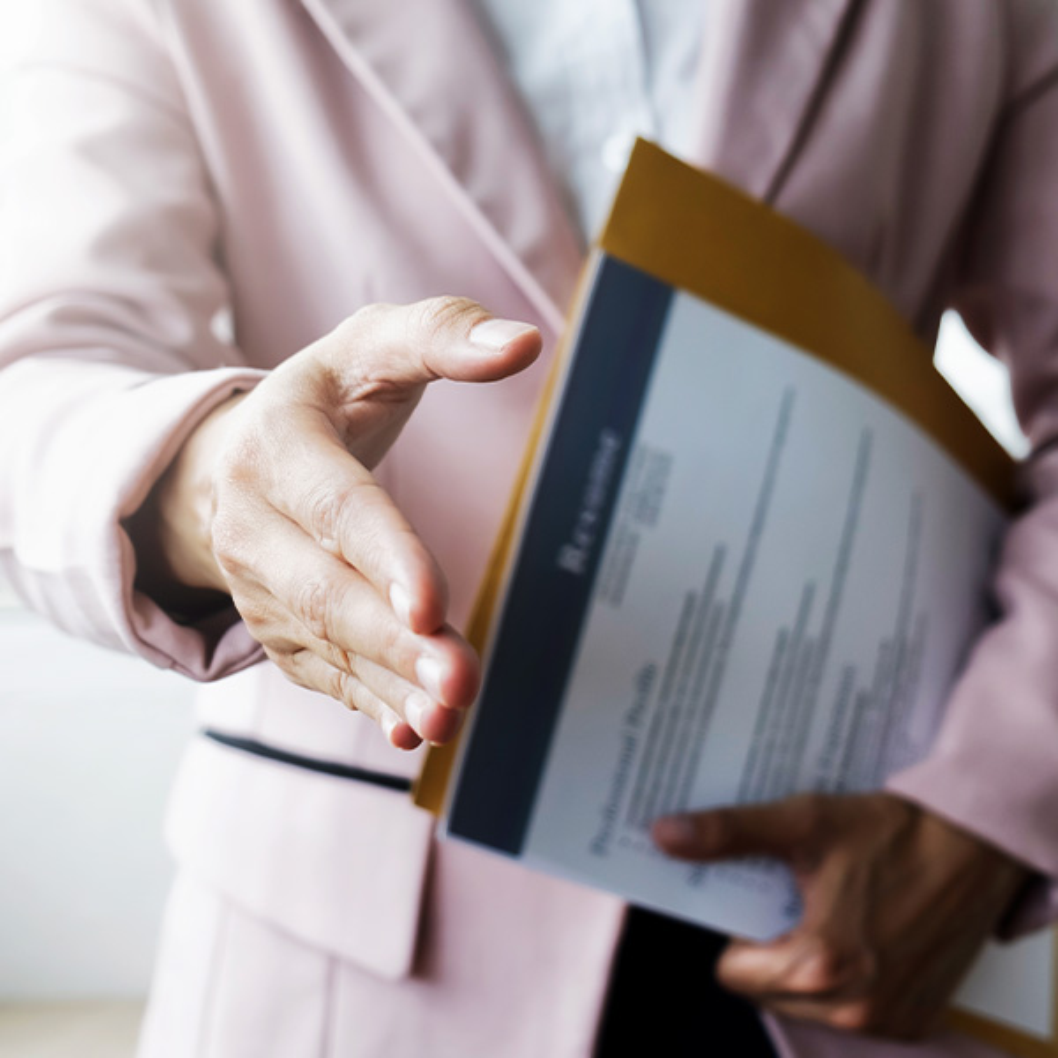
Could you estimate how far pixel (143,866) is from the camera, in cm?
Depth: 36.9 cm.
From where the camera is, is the dark blue header band the more distant one compared to pixel (39,894)?
Yes.
Pixel (101,6) — depth, in cm?
Roughly 31.6 cm from the viewpoint.
distance from camera to pixel (226,533), in cm?
Around 26.4 cm.
Report the point-to-point distance between the dark blue header band seen at (559,559) and pixel (226,533). (Unit: cm)
About 15.7 cm.
